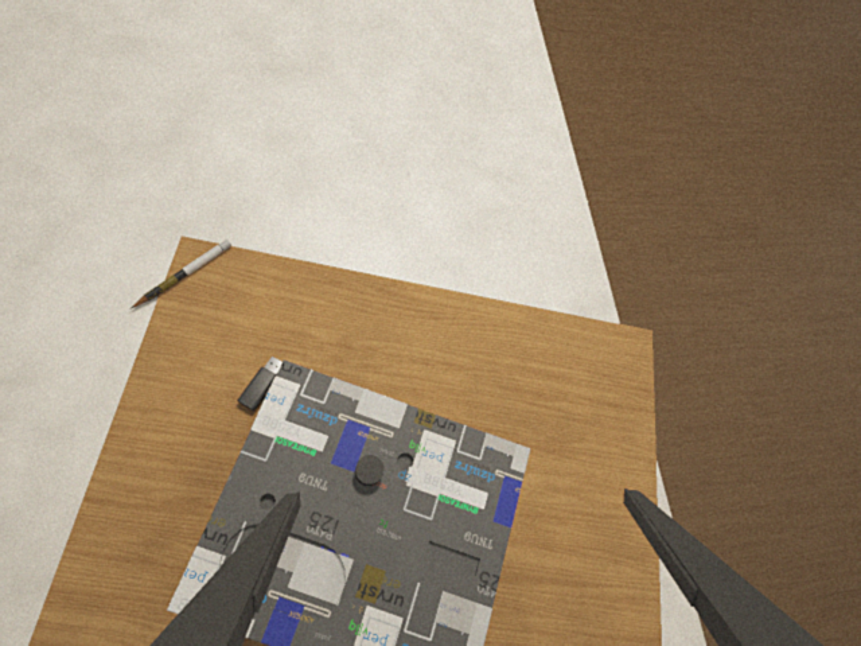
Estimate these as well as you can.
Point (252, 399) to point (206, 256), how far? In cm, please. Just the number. 14
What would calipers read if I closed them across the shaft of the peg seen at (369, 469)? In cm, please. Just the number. 2
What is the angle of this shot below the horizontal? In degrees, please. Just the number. 65
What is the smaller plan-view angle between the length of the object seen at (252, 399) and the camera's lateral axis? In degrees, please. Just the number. 62
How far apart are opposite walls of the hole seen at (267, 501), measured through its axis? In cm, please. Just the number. 1
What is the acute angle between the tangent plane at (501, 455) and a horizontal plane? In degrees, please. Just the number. 0
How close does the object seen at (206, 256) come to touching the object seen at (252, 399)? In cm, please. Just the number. 11
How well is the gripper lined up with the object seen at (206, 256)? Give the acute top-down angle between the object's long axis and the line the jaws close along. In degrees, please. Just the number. 45
